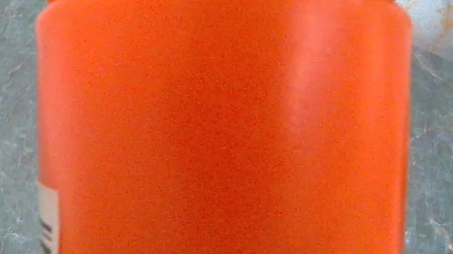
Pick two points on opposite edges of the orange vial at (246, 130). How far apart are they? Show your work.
Real size ≈ 5.6 cm
Edge pixels: (39, 130), (406, 130)
Apparent size = 406 - 39 = 367 px
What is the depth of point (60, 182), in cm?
5.5
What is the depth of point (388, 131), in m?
0.05
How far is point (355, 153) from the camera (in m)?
0.05
